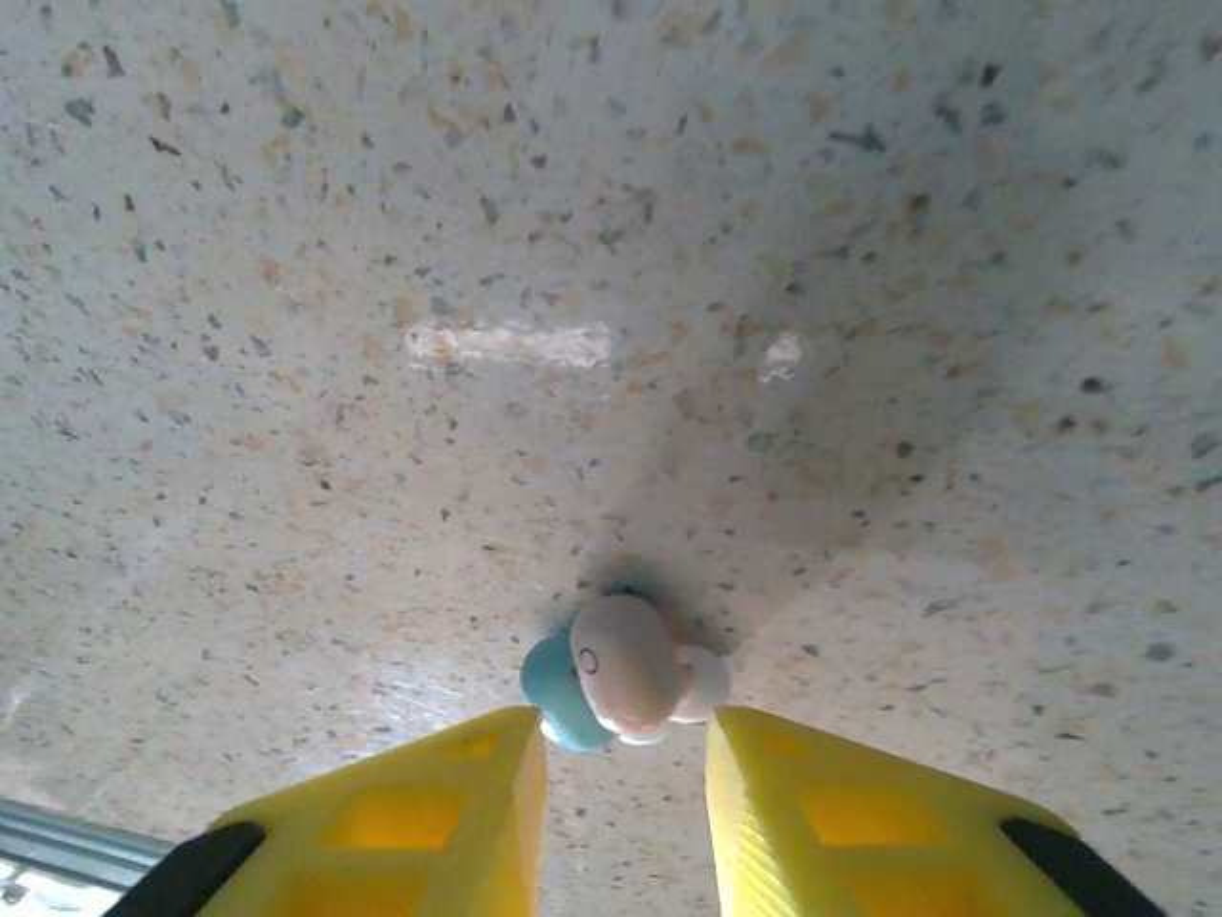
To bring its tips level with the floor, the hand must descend 3.0 cm.
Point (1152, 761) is 0.0 cm above the floor.
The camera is 8.3 cm above the floor.
